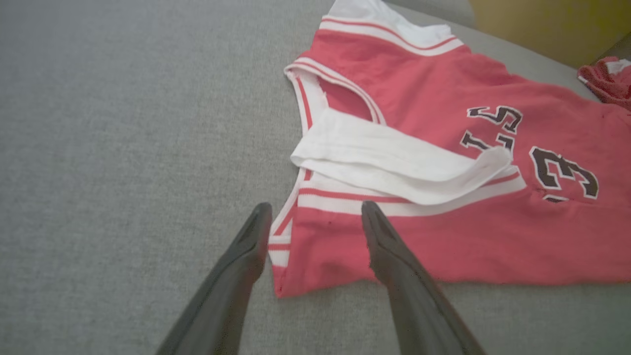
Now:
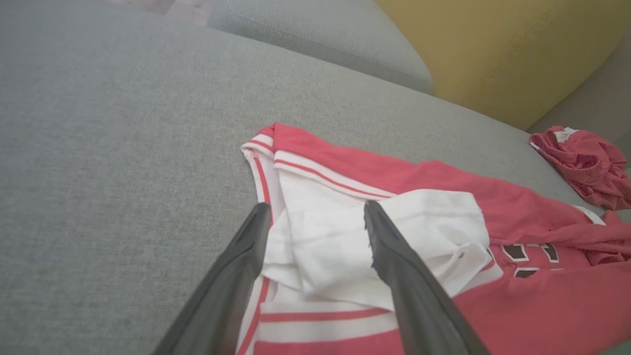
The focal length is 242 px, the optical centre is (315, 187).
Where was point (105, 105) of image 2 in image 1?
[173, 27]
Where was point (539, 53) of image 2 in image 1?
out of view
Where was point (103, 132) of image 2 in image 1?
[176, 46]
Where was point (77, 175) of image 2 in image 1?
[162, 75]
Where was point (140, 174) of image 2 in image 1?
[208, 76]
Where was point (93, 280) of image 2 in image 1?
[185, 142]
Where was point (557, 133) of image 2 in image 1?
[609, 64]
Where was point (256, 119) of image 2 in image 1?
[295, 38]
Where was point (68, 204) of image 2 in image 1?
[160, 94]
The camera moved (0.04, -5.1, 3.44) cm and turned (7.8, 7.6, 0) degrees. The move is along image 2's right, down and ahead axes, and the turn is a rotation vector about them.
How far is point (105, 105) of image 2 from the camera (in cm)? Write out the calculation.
Match in image 1: (173, 27)
Lens distortion: too large to triangulate
Estimated depth ≈ 16.1 cm
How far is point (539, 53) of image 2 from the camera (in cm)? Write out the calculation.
Match in image 1: out of view, so can't triangulate
Estimated depth ≈ 50.9 cm
